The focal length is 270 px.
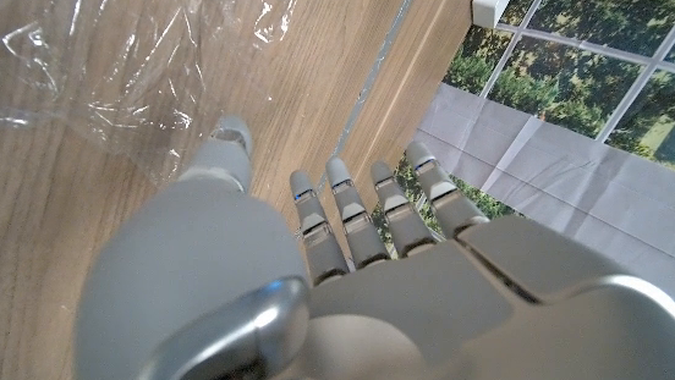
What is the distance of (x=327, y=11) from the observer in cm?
25.7

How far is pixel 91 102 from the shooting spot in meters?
0.156

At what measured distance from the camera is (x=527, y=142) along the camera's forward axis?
499 mm

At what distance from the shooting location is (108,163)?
17.7cm

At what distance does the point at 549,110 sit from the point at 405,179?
281 millimetres

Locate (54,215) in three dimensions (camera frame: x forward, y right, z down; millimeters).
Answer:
(168, -174, 15)

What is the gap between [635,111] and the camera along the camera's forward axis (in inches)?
16.86

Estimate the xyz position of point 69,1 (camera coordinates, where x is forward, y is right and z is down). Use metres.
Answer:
(0.133, -0.129, -0.083)

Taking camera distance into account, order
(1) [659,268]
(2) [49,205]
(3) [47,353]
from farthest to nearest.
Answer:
(1) [659,268] > (3) [47,353] > (2) [49,205]

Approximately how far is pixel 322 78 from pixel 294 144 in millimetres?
73

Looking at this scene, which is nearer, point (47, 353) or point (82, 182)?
point (82, 182)

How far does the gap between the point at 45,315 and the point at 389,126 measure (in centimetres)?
45.9

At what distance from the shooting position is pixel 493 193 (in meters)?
0.521

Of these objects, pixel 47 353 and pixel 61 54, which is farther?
pixel 47 353

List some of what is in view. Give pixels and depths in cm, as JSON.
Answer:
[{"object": "wrap", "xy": [99, 51], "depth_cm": 14.9}]

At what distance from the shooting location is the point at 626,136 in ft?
1.412

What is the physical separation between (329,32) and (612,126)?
0.488 meters

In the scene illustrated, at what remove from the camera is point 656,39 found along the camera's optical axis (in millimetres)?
423
